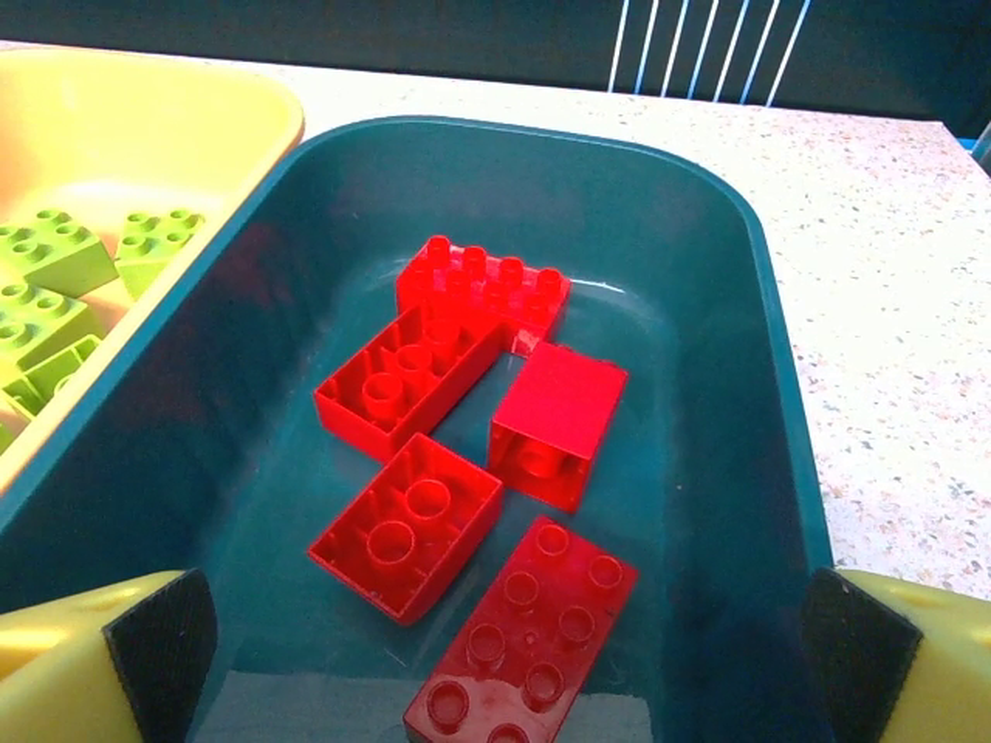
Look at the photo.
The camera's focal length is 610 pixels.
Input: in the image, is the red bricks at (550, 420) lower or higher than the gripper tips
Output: higher
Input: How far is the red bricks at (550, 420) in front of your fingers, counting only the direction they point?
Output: about 88 millimetres
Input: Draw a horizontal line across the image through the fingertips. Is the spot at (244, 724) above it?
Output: no
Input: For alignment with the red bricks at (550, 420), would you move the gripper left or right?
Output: right
